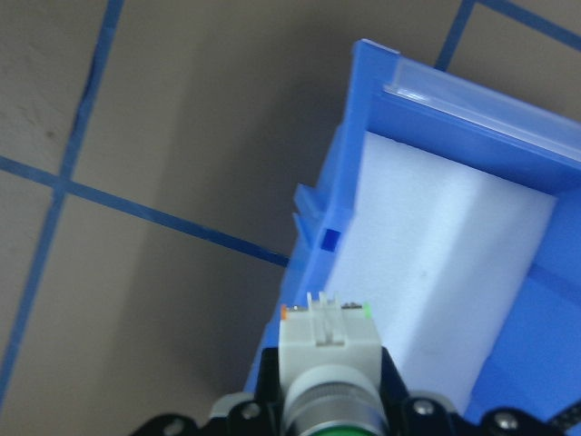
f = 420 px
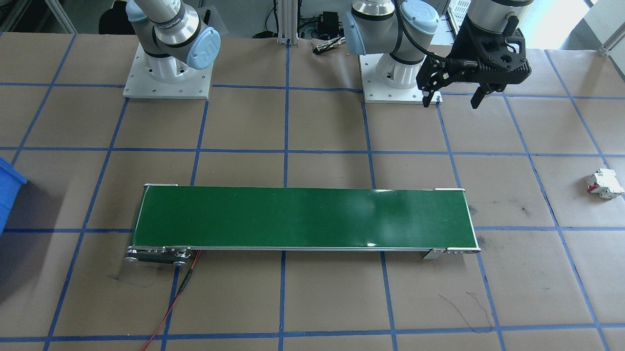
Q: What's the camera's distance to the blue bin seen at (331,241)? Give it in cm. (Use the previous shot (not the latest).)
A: 19.6 cm
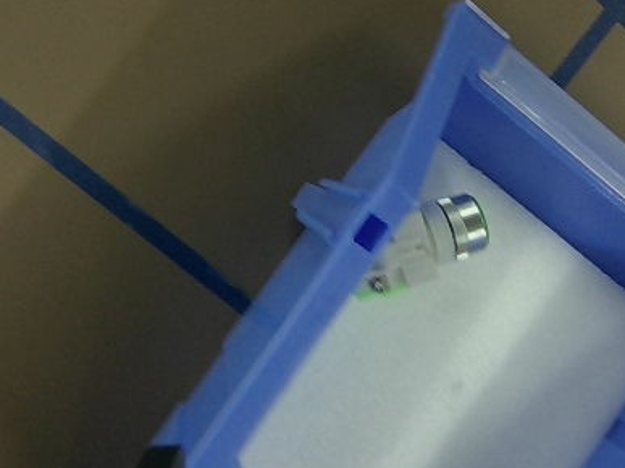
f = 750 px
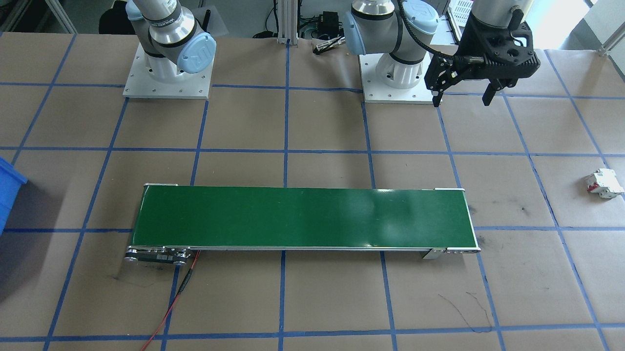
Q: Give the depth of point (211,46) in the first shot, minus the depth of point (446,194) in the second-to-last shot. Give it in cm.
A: -5.4 cm
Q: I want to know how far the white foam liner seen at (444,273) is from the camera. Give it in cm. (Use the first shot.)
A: 33.3 cm
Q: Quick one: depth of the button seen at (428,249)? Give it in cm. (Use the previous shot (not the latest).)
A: 35.5 cm
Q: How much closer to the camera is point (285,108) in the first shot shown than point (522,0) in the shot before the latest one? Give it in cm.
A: 5.4 cm
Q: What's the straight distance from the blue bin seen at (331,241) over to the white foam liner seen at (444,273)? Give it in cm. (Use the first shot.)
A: 17.4 cm
